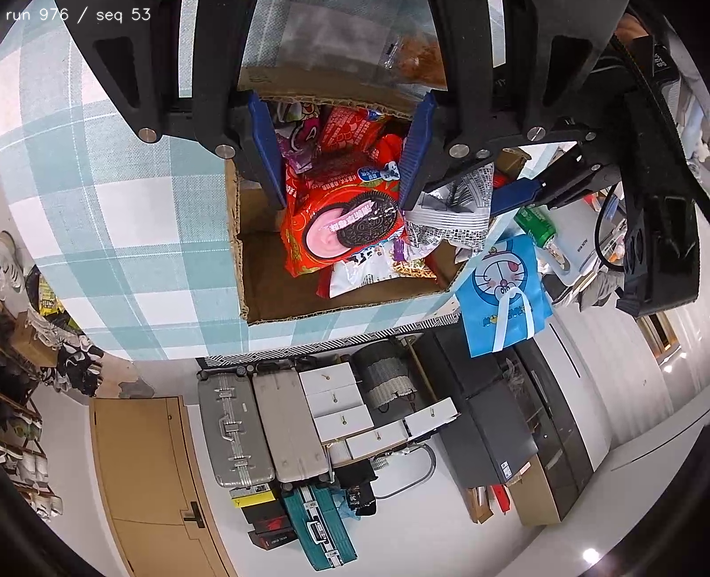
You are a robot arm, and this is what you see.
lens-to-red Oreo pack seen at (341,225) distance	12.0 centimetres
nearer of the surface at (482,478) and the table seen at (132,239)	the table seen at (132,239)
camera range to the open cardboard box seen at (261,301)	21.7 centimetres
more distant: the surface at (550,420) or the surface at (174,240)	the surface at (550,420)
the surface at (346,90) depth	11.9 centimetres
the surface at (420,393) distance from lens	212.0 centimetres
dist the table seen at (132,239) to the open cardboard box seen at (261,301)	16.6 centimetres
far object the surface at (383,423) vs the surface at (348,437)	the surface at (383,423)
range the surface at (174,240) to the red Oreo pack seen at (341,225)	22.0 centimetres
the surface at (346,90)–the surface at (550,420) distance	327.8 centimetres
